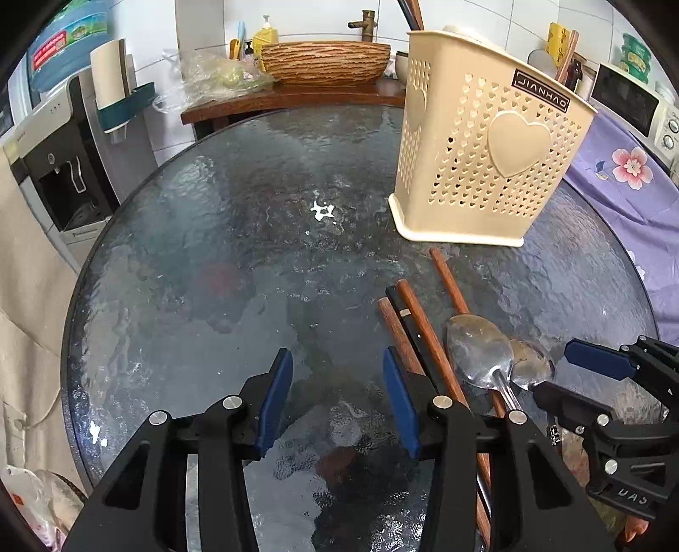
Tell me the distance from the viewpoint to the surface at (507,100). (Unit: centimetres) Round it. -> 10 cm
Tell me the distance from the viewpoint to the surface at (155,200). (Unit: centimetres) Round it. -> 24 cm
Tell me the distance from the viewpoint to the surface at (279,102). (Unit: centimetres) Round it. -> 52 cm
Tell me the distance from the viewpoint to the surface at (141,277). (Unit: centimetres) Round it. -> 17 cm
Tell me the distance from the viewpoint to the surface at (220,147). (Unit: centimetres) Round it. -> 31 cm
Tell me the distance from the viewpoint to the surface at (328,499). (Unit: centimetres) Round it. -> 10 cm
